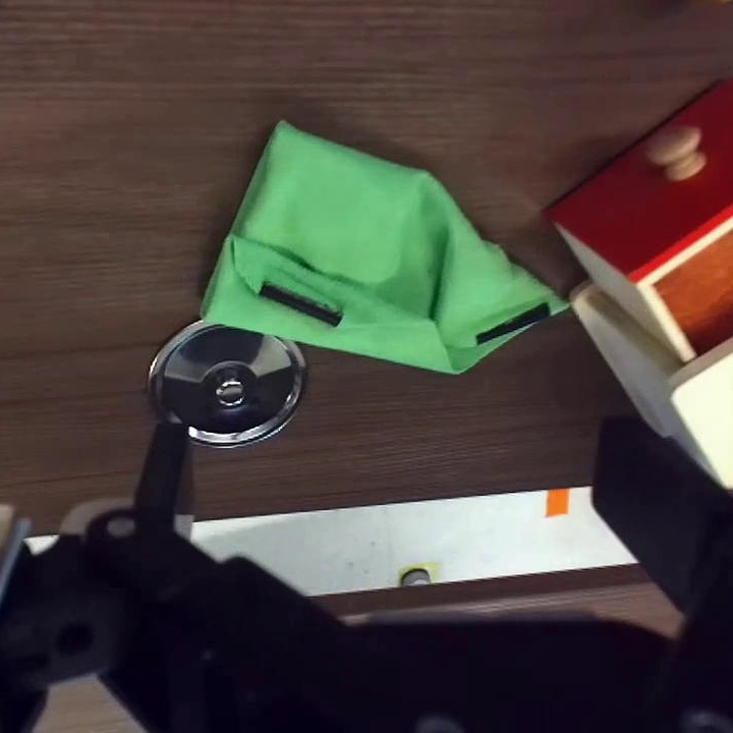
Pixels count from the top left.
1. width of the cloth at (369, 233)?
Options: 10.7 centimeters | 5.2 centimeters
10.7 centimeters
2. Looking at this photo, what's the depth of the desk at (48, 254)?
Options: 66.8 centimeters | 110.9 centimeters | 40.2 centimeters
40.2 centimeters
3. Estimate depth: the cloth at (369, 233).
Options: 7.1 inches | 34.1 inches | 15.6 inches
15.6 inches
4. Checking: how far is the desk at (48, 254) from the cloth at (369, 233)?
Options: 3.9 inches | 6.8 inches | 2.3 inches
6.8 inches
